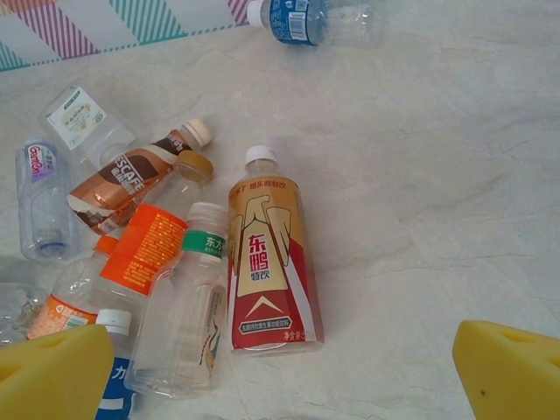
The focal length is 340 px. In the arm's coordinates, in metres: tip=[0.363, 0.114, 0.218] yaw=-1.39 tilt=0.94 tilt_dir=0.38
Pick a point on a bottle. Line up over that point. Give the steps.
Bottle: pixel (176, 347)
Going straight down, the gripper lands at: (352, 365)
Error right in the picture: about -0.132 m
Error up in the picture: about 0.014 m
Picture right, in the arm's axes = (cos(yaw), sin(yaw)) = (cos(-1.39), sin(-1.39)) = (0.180, -0.984)
Picture up, in the arm's axes = (-sin(yaw), cos(yaw)) = (0.984, 0.180)
Move = error right * picture right + error up * picture up = -0.132 * (0.180, -0.984) + 0.014 * (0.984, 0.180) = (-0.010, 0.132) m
New position = tip + move = (0.363, 0.114) + (-0.010, 0.132) = (0.353, 0.246) m
Length of the move = sqrt((-0.010)^2 + 0.132^2) = 0.132 m
Already lined up (within 0.02 m)? 0.132 >= 0.02, so no
